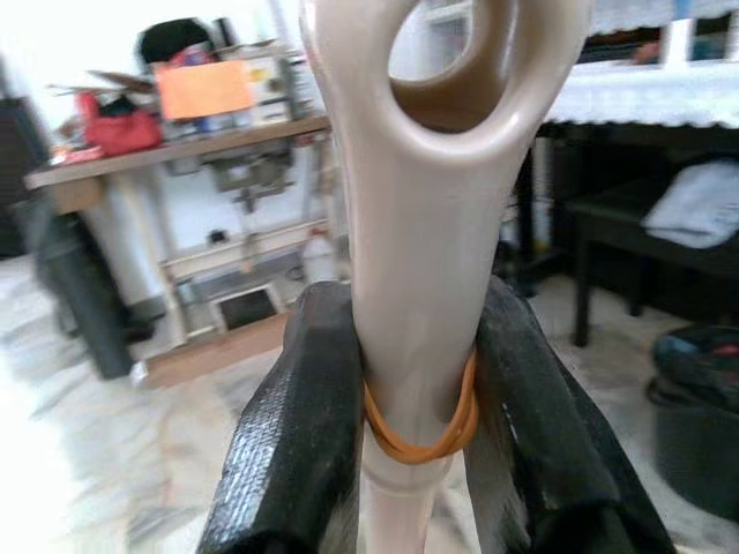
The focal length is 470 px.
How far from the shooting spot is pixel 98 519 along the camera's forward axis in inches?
41.88

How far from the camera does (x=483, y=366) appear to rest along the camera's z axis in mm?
73

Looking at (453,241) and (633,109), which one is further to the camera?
(633,109)

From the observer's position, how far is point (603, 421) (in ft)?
0.218

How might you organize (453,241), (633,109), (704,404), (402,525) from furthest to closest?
(633,109), (704,404), (402,525), (453,241)

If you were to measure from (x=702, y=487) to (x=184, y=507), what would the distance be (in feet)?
3.477

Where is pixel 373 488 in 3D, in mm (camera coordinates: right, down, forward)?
(0, 49, 107)

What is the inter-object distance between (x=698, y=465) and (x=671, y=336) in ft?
0.779

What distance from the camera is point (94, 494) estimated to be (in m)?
1.127

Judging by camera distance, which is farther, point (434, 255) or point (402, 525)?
point (402, 525)

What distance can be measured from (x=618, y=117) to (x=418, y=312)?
1198 millimetres

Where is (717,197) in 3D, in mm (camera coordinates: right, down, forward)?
(671, -153, 914)

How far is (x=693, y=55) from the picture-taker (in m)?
1.068

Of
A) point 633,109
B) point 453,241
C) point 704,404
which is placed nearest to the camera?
point 453,241

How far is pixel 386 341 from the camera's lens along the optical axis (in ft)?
0.238

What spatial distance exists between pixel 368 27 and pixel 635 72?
3.965 ft

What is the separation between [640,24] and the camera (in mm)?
1112

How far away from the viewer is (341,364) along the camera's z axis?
6.8 centimetres

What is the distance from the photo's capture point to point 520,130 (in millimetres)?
60

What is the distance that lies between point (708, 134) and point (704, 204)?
139mm

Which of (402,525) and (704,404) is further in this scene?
(704,404)

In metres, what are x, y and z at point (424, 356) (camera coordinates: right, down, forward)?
(0.008, 0.012, 0.073)
